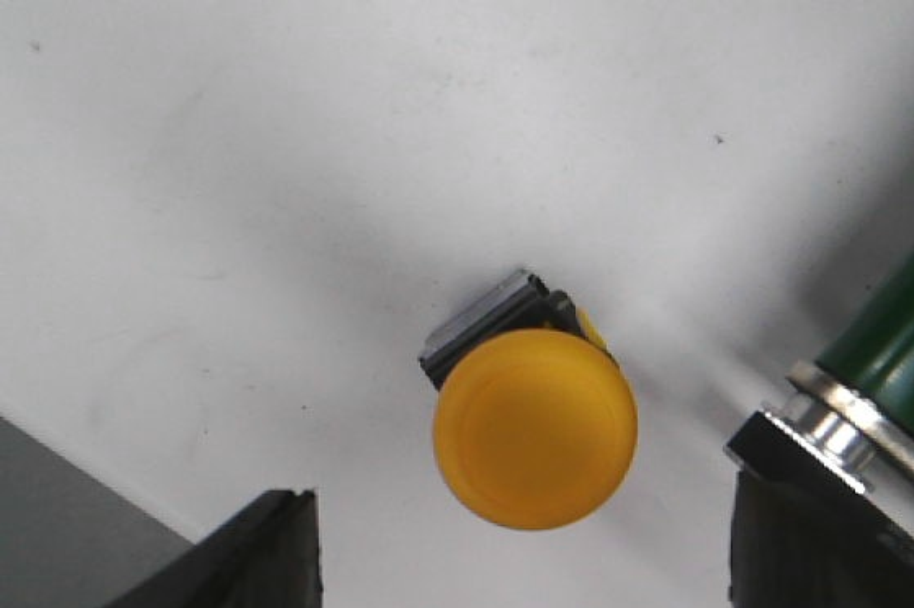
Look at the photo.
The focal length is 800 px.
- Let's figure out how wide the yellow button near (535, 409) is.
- ~3.7 cm.
